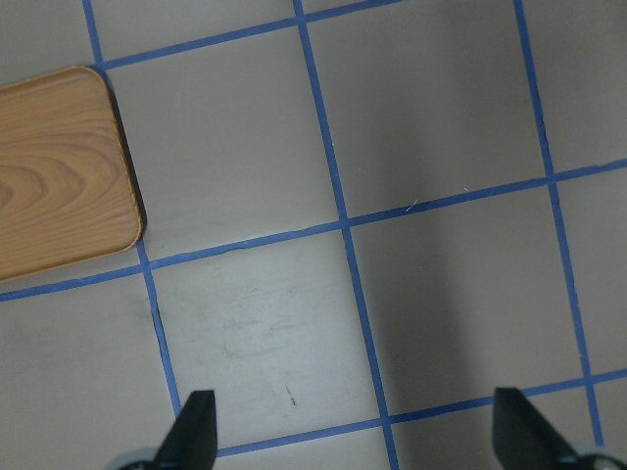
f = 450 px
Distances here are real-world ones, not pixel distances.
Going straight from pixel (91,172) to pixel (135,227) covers 0.083 meters.
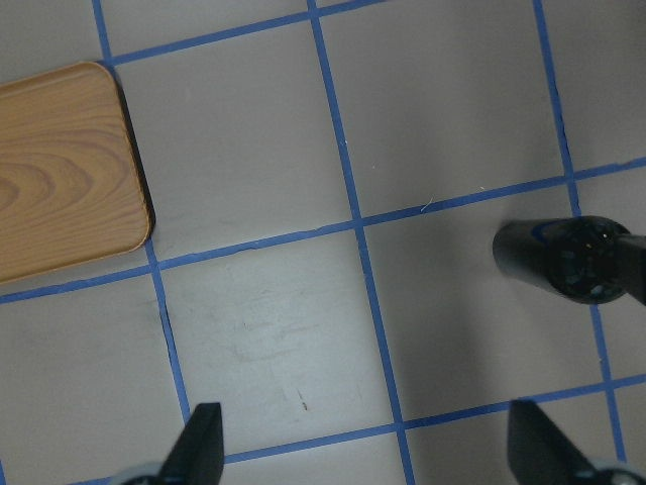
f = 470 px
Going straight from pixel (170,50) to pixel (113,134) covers 0.116 meters.
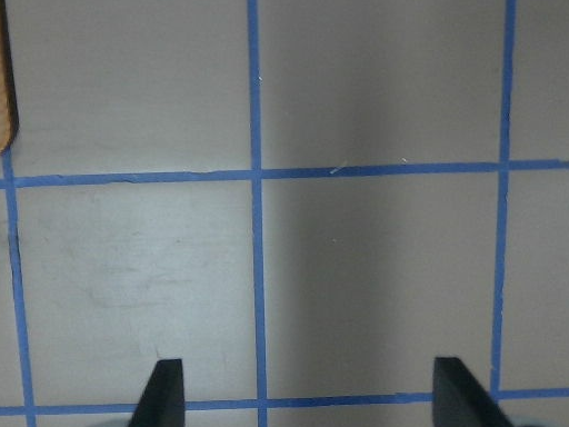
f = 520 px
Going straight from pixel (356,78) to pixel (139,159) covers 0.222 meters.
